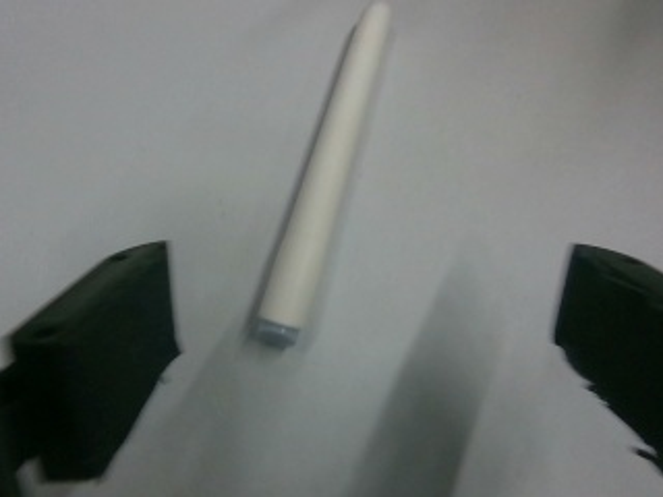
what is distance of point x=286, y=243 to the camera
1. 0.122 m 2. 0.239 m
1.
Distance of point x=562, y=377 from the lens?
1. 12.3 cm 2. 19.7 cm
1.
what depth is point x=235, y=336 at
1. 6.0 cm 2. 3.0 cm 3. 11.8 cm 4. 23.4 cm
3.
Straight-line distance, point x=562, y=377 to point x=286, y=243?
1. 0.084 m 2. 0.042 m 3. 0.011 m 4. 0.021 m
1.
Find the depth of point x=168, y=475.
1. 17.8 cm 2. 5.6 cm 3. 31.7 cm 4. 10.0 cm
4.
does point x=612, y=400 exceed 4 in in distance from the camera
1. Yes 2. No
2.
